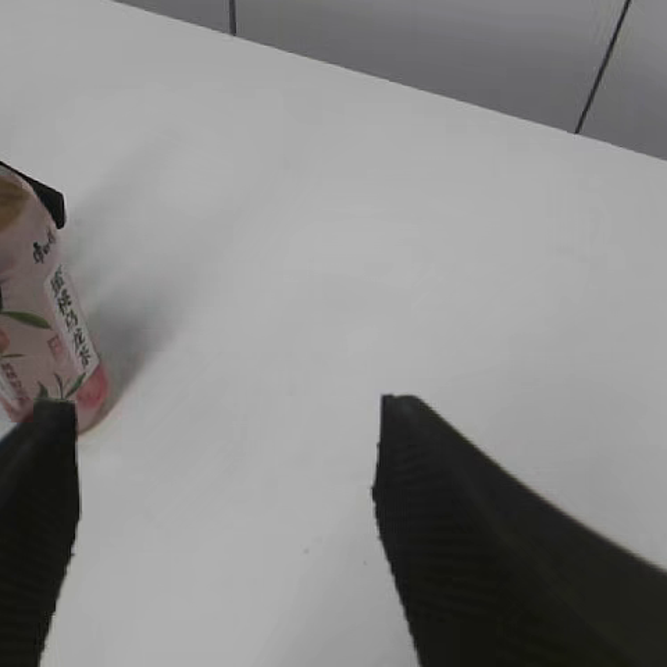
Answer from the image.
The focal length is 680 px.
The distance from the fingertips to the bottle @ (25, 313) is 244 millimetres.
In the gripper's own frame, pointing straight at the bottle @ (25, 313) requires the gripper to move down.
